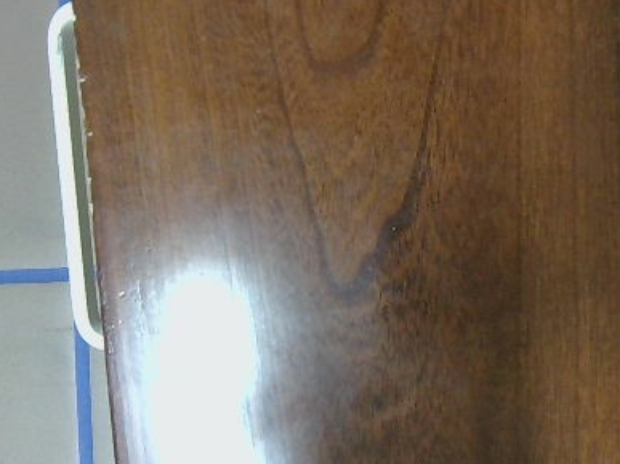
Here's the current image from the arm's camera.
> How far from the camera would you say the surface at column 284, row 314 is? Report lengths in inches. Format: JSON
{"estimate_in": 11.9}
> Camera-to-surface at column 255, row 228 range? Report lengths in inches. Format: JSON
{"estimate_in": 11.9}
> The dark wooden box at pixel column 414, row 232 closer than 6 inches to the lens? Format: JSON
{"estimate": false}
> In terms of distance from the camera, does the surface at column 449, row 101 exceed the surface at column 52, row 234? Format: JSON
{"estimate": false}
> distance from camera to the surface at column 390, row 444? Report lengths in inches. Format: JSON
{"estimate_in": 11.7}
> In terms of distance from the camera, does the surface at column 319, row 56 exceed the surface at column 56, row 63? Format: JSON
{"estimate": false}
